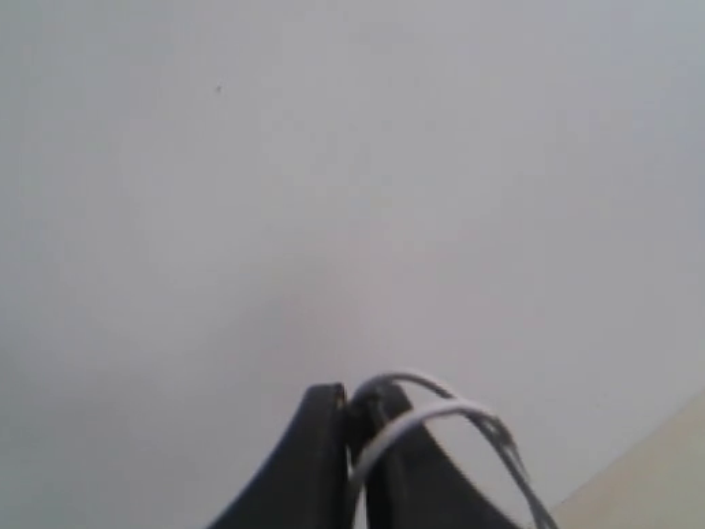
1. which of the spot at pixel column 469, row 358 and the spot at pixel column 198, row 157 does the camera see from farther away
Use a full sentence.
Depth comparison of the spot at pixel column 469, row 358 and the spot at pixel column 198, row 157: the farther is the spot at pixel column 469, row 358.
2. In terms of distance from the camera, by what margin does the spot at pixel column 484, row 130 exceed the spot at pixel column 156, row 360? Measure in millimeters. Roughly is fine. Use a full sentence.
The additional distance from the camera to the spot at pixel column 484, row 130, beyond the spot at pixel column 156, row 360, is 79 mm.
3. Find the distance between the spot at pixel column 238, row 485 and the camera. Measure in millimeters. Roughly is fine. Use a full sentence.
In this image, the depth of the spot at pixel column 238, row 485 is roughly 548 mm.
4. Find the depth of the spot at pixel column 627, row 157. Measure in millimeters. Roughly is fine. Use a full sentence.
The camera sees the spot at pixel column 627, row 157 at a depth of 655 mm.
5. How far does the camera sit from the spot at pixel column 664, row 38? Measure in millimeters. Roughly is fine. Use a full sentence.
The range from the camera to the spot at pixel column 664, row 38 is 641 mm.
